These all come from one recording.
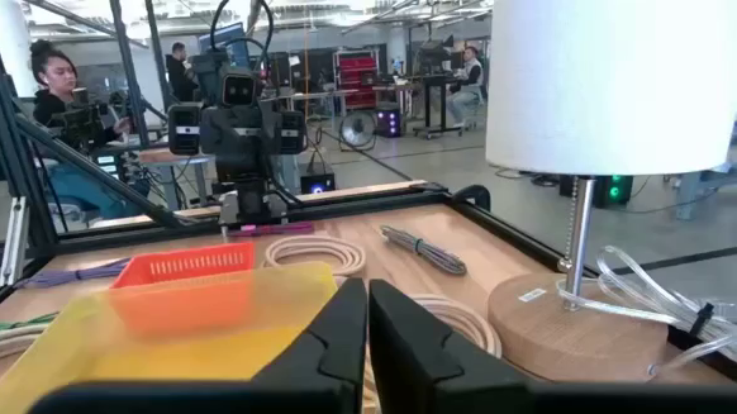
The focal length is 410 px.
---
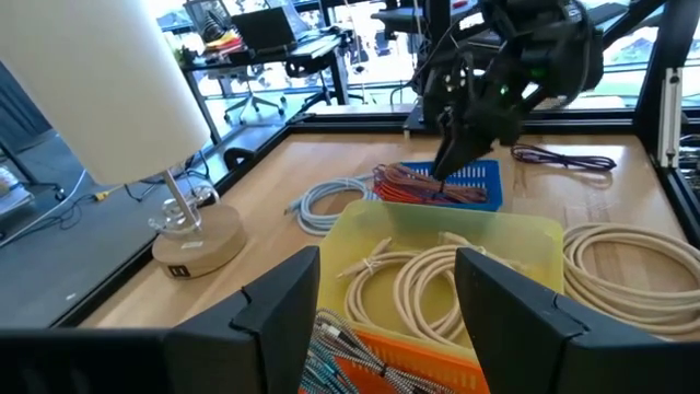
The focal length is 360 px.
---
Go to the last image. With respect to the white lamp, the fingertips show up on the right side of the frame.
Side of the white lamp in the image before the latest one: right.
